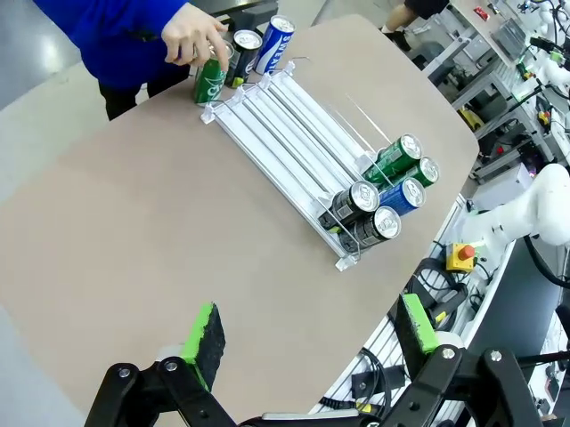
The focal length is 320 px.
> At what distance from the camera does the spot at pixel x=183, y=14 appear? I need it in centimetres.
40.7 centimetres
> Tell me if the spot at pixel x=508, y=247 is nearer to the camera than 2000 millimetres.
Yes
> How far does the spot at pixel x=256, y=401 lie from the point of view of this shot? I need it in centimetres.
44.5 centimetres
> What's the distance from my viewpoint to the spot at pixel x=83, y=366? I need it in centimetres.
37.0 centimetres
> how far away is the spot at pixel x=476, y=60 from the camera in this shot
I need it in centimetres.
275.2 centimetres
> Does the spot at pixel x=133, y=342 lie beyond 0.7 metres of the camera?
No
